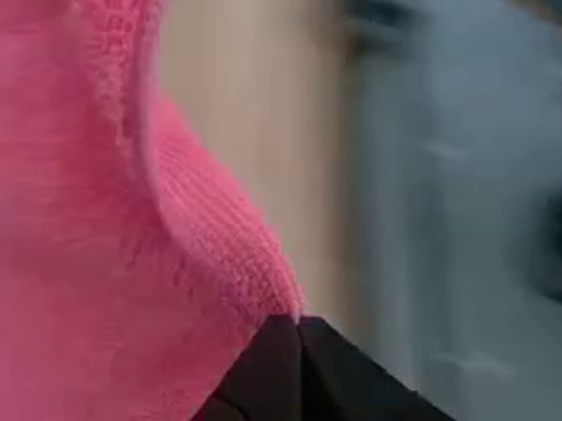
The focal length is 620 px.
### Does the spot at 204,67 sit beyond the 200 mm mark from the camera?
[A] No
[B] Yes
[B] Yes

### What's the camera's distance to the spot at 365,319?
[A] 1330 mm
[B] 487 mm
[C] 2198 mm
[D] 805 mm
[B] 487 mm

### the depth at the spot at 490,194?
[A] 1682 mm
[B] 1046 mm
[A] 1682 mm

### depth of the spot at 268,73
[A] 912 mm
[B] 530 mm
[B] 530 mm

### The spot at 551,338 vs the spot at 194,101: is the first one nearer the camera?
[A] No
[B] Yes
[A] No

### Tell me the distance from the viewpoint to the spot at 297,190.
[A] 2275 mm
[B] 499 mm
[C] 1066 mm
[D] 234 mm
[B] 499 mm

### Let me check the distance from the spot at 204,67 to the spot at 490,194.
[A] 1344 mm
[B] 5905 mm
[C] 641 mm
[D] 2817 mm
[A] 1344 mm

